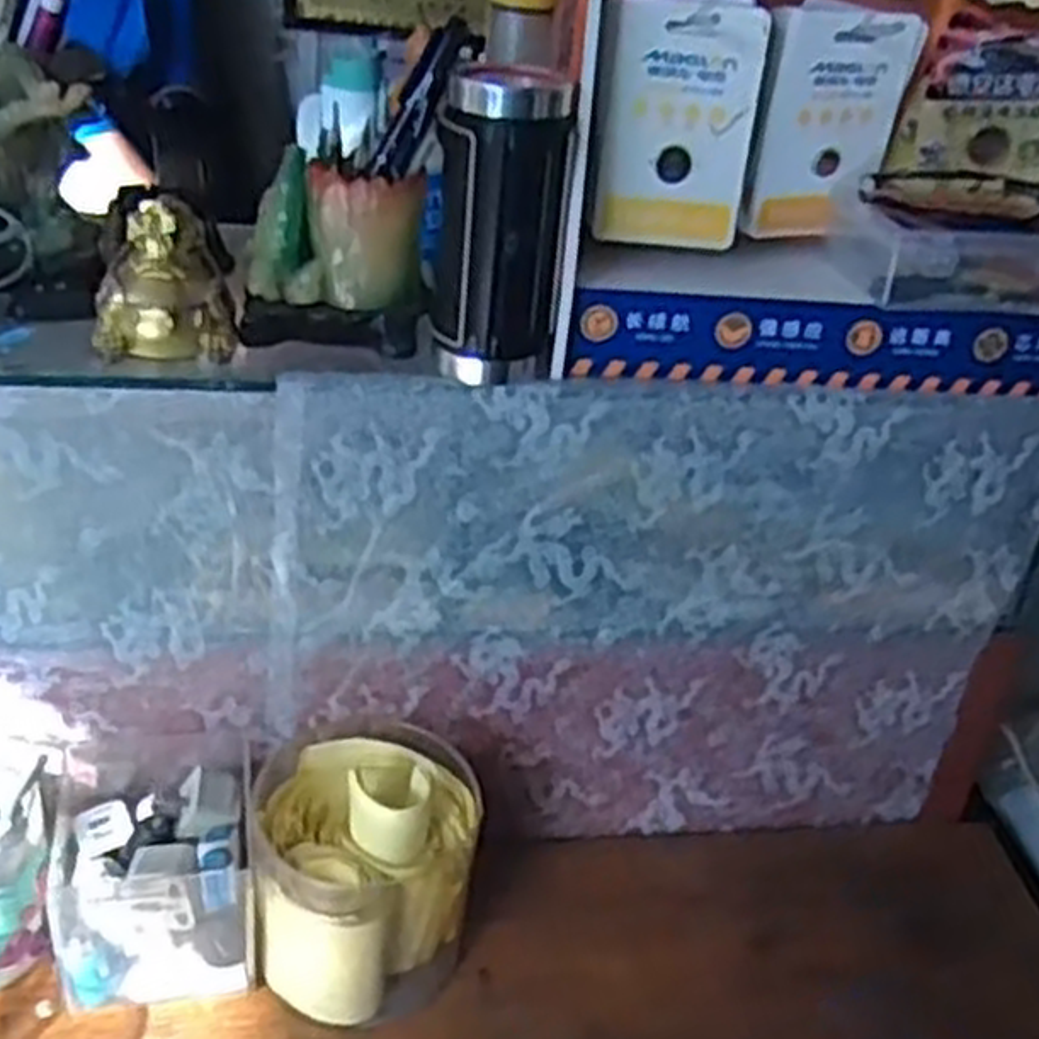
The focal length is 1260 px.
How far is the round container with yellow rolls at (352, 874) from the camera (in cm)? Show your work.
Edges: (362, 720), (362, 1026)
Physical size ≈ 17.8 cm
Apparent size = 1026 − 720 = 306 px
Depth = focal length × physical size / apparent size = 1260 × 17.8 / 306 = 73.3 cm
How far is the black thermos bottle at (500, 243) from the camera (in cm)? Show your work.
Edges: (504, 64), (494, 384)
Physical size ≈ 16.6 cm
Apparent size = √((504 − 494)² + (384 − 64)²) = 320 px
Depth = focal length × physical size / apparent size = 1260 × 16.6 / 320 = 65.4 cm
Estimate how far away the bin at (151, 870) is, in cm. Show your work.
Edges: (151, 735), (151, 1005)
Physical size ≈ 15.6 cm
Apparent size = 1005 − 735 = 270 px
Depth = focal length × physical size / apparent size = 1260 × 15.6 / 270 = 72.8 cm
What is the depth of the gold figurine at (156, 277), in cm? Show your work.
Edges: (164, 191), (164, 361)
Physical size ≈ 8.9 cm
Apparent size = 361 − 191 = 170 px
Depth = focal length × physical size / apparent size = 1260 × 8.9 / 170 = 66.0 cm
